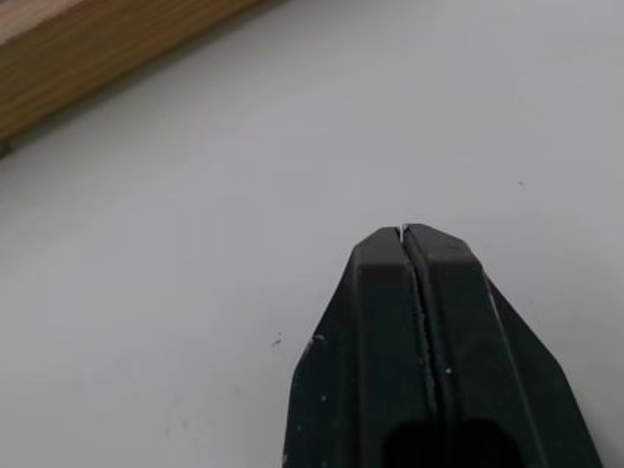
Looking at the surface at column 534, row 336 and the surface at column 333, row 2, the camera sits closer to the surface at column 534, row 336.
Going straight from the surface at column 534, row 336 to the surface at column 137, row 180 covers 9 centimetres.
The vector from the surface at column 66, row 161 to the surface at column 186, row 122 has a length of 3 centimetres.
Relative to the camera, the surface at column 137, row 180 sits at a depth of 13 centimetres.
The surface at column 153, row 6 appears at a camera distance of 13 centimetres.
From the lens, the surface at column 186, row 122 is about 14 centimetres away.
